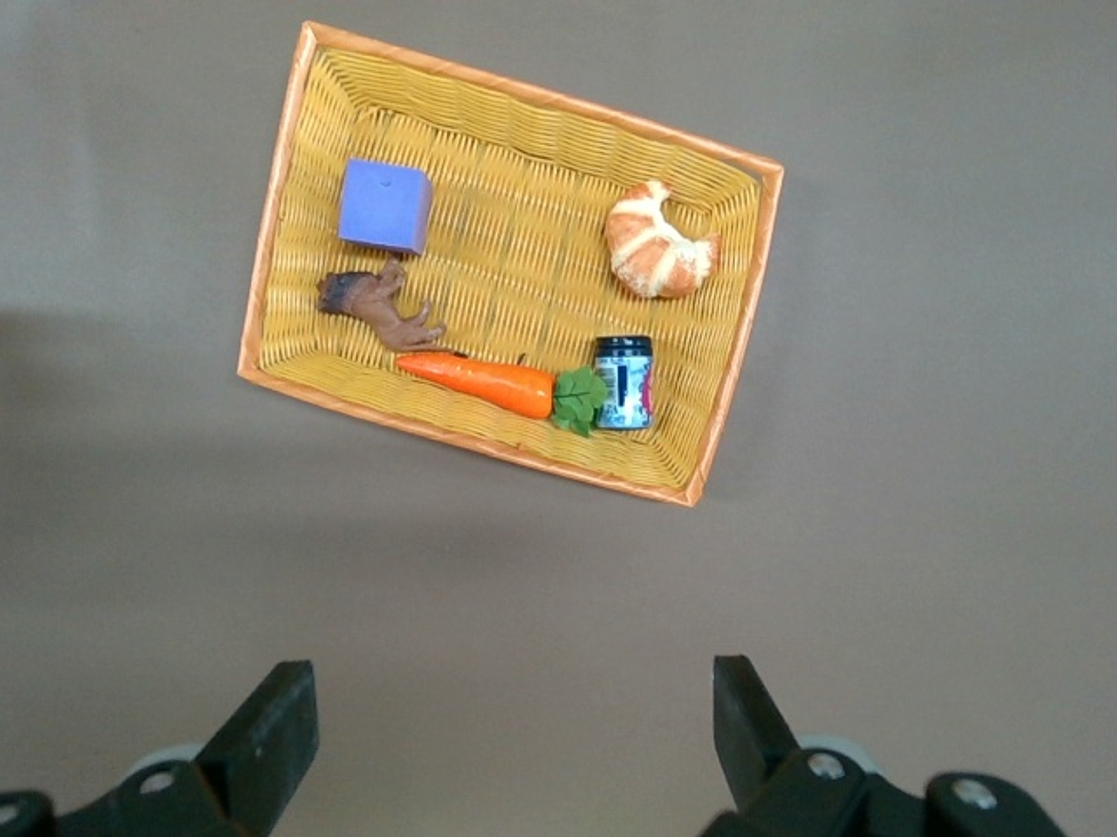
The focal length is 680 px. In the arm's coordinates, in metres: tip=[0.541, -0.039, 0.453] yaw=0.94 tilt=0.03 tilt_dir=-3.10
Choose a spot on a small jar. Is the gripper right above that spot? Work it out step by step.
Small jar: pixel (622, 361)
Spot straight below the gripper: (553, 446)
Error right in the picture ~ 0.058 m
Error up in the picture ~ 0.070 m
Picture right, in the arm's axes = (cos(yaw), sin(yaw)) = (cos(0.94), sin(0.94)) = (0.590, 0.808)
Picture up, in the arm's axes = (-sin(yaw), cos(yaw)) = (-0.808, 0.590)
Move = error right * picture right + error up * picture up = 0.058 * (0.590, 0.808) + 0.070 * (-0.808, 0.590) = (-0.022, 0.088) m
New position = tip + move = (0.541, -0.039) + (-0.022, 0.088) = (0.519, 0.049) m
Length of the move = sqrt((-0.022)**2 + 0.088**2) = 0.091 m
Lined up (within 0.02 m)? 0.091 >= 0.02, so no
